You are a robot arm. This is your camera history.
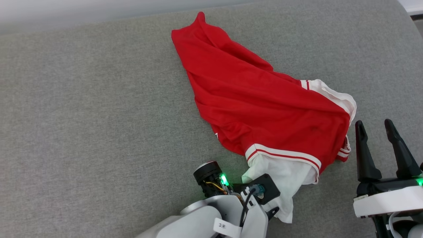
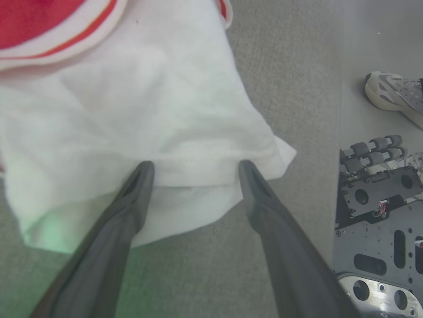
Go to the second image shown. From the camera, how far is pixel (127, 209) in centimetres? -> 7.2 cm
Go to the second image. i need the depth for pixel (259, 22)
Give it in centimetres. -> 15.5 cm
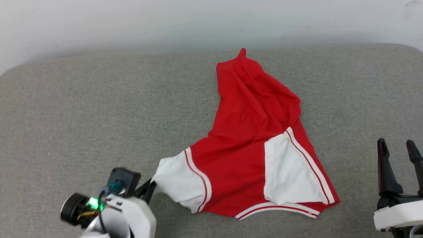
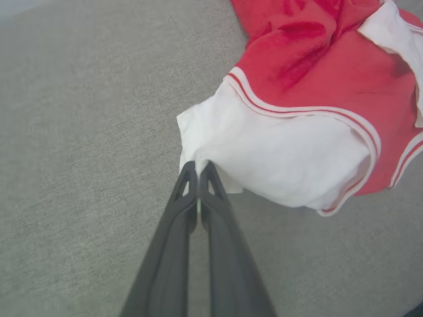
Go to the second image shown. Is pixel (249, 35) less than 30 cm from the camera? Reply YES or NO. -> YES
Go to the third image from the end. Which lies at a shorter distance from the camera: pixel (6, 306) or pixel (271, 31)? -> Pixel (6, 306)
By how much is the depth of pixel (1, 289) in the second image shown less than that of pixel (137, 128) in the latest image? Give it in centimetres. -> 11.3 cm
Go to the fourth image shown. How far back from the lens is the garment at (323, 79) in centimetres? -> 17.6 cm
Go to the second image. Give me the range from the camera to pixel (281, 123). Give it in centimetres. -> 13.7 cm
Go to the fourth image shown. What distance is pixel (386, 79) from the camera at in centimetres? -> 18.3 cm
